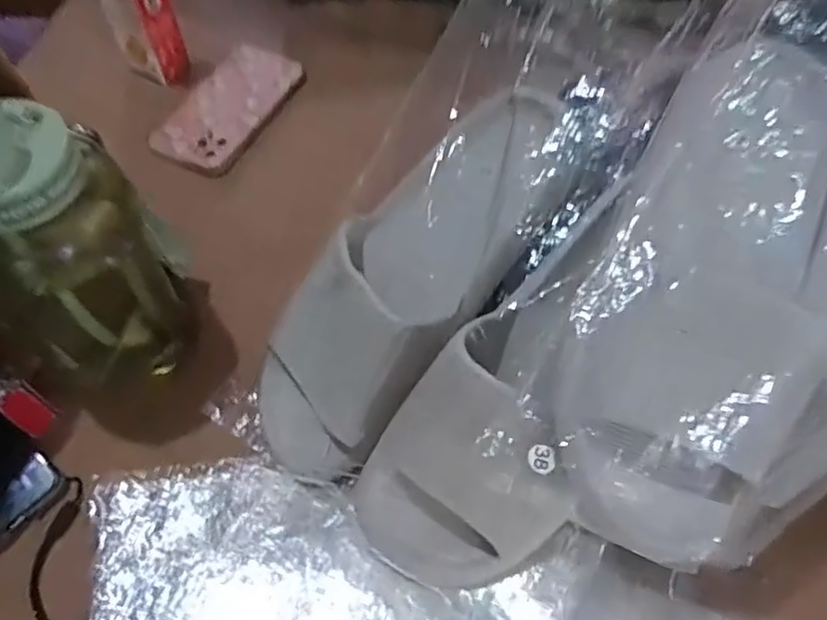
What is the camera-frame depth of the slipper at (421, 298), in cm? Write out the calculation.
Opposite edges: (547, 95), (270, 452)
True size parallel to the image plane ≈ 28.4 cm
Apparent size = √((547 - 270)² + (452 - 95)²) = 452 px
Focal length ≈ 650 px
Depth = focal length × true size / apparent size = 650 × 28.4 / 452 = 40.8 cm
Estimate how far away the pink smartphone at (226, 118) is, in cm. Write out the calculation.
Opposite edges: (274, 52), (179, 164)
True size parallel to the image plane ≈ 14.5 cm
Apparent size = √((274 - 179)² + (164 - 52)²) = 147 px
Depth = focal length × true size / apparent size = 650 × 14.5 / 147 = 64.1 cm
